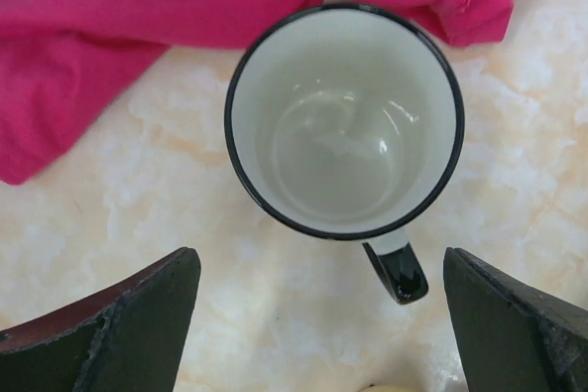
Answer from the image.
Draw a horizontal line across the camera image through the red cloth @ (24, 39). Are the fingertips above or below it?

Below

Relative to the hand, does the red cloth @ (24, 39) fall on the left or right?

Left

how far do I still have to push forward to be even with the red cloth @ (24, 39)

About 14.9 centimeters

